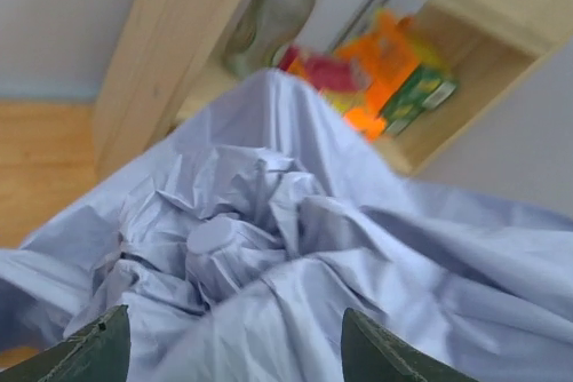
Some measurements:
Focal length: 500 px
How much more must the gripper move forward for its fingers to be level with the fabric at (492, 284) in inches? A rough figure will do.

3

